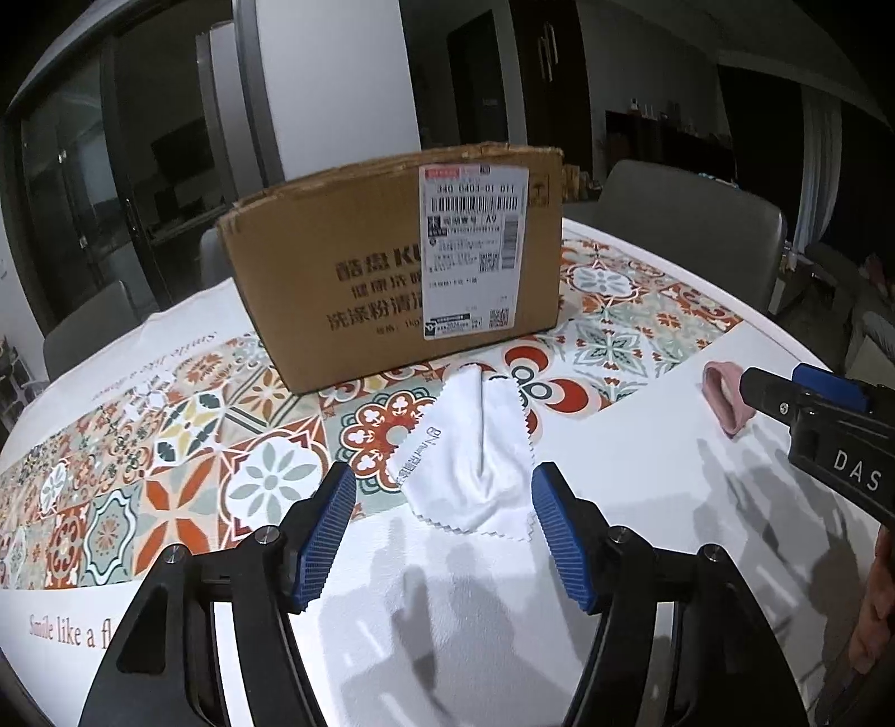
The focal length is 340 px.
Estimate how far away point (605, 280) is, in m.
0.350
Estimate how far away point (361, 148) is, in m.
1.140
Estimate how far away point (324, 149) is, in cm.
108.7
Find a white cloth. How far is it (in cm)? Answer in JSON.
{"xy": [464, 465], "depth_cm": 19.0}
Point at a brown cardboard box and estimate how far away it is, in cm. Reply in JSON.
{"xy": [324, 246], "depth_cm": 19.0}
